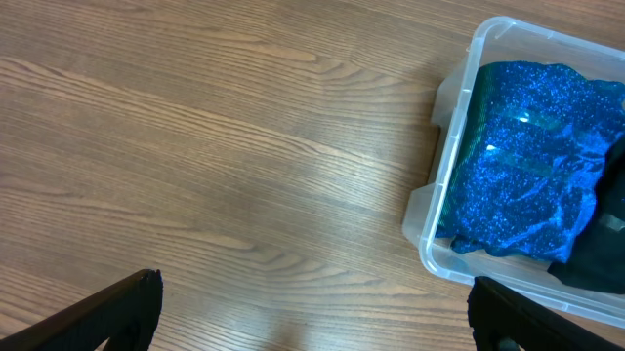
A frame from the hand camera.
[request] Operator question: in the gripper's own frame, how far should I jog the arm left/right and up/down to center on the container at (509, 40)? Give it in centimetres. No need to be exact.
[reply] 21 centimetres right / 6 centimetres up
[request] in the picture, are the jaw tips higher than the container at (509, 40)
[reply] no
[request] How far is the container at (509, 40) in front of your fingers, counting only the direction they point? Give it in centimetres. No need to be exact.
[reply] 30 centimetres
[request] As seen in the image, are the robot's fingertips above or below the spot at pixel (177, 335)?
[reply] above
